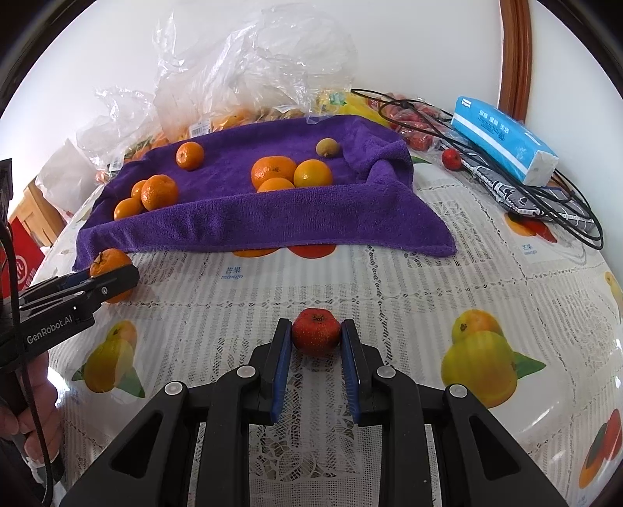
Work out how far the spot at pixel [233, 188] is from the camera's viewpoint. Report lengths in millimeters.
I'd say 229 millimeters.

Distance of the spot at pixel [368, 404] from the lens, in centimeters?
About 6.4 centimeters from the camera.

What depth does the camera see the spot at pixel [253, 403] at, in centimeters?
I'd say 6.4 centimeters.

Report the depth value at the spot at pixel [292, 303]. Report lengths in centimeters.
Roughly 14.2 centimeters.

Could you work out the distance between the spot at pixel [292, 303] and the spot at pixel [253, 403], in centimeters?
Straight line: 8.0 centimeters.

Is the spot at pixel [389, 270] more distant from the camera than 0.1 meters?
Yes

